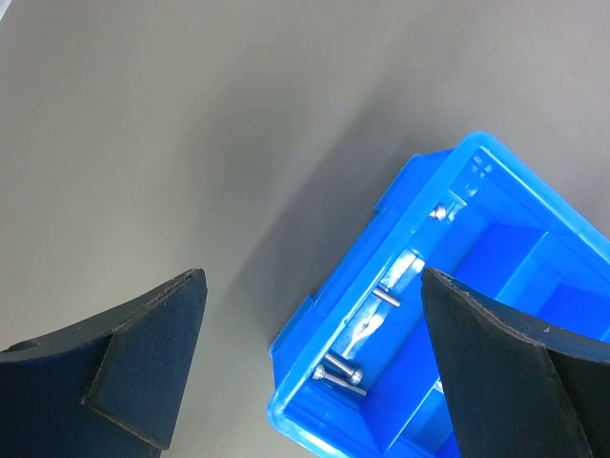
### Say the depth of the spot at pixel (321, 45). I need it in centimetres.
26.6 centimetres.

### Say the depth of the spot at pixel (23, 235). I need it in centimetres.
24.8 centimetres.

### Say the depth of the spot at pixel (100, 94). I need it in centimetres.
24.8 centimetres.

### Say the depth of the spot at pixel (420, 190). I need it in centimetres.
20.8 centimetres.

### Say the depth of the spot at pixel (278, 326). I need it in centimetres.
27.9 centimetres.

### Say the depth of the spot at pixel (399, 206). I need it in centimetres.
23.3 centimetres.

